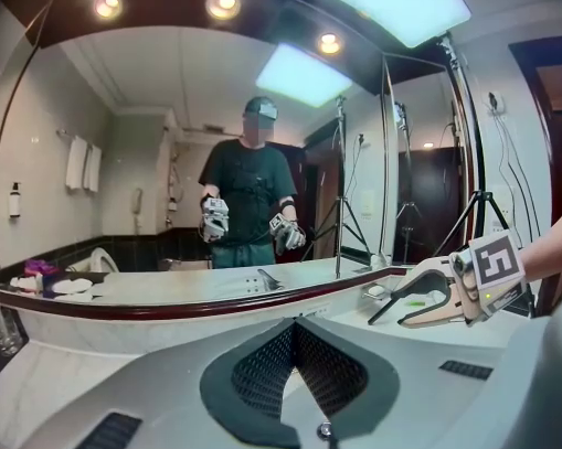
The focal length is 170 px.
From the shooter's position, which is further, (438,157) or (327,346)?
(438,157)

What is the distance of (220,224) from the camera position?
25.18 inches

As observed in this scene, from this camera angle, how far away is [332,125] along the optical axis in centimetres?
166.3

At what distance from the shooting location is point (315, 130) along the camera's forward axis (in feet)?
6.272

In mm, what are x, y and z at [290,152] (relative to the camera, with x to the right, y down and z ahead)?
(118, -916, 2035)

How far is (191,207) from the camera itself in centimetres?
202.5

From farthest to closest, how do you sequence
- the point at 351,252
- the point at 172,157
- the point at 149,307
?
the point at 172,157
the point at 351,252
the point at 149,307

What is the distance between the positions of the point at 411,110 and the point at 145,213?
86.99 inches

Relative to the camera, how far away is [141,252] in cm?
138.0

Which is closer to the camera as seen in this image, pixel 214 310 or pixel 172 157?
pixel 214 310

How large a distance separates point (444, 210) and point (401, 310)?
0.566m

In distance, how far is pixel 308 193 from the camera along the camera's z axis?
213.5 cm

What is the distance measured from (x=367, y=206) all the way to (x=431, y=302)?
670 millimetres

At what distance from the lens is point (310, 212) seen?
218.3 cm

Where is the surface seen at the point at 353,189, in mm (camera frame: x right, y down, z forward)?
(499, -249, 1076)

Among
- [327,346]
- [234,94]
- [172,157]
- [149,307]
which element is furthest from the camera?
[172,157]

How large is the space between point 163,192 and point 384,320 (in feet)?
6.975

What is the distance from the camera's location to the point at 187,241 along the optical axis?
2077 mm

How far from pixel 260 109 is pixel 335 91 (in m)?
0.418

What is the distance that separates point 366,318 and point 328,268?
1.732 feet

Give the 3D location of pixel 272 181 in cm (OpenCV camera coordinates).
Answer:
(-5.4, -25.7, 97.9)

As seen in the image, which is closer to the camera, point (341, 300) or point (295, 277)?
point (341, 300)

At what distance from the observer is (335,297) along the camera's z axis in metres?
0.452
